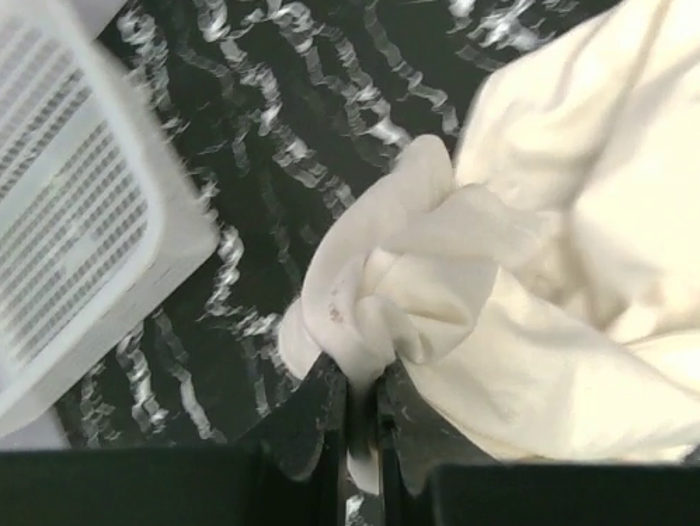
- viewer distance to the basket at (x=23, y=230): 0.540 meters.
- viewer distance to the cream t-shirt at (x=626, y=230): 0.257 meters.
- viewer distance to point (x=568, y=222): 0.276 meters.
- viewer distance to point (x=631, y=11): 0.290 meters.
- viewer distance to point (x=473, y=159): 0.320 meters.
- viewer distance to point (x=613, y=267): 0.258 meters.
